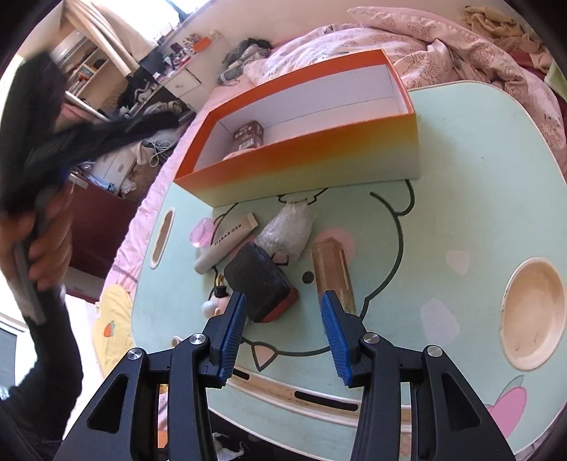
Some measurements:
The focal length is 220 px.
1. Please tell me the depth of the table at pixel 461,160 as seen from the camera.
approx. 13.2 centimeters
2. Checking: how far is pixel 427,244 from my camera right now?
approx. 13.2 centimeters
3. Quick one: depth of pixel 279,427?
approx. 13.0 centimeters
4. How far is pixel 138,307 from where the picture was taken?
approx. 29.9 centimeters
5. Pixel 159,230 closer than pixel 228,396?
no
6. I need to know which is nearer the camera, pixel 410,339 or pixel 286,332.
pixel 410,339
